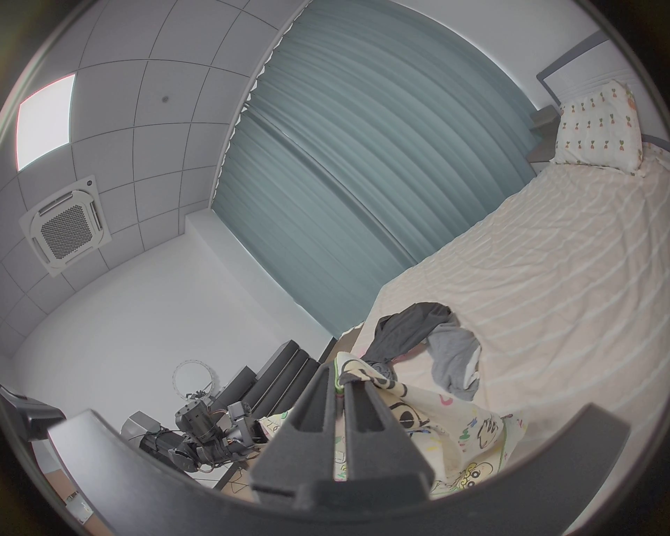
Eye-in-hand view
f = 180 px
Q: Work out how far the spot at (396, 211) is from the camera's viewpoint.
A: I'd estimate 1.49 m.
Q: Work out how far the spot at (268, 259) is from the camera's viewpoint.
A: I'd estimate 2.45 m.
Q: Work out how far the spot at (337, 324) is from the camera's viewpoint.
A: I'd estimate 2.52 m.
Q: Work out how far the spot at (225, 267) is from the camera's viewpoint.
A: I'd estimate 2.21 m.
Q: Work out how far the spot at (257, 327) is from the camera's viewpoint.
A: I'd estimate 2.38 m.
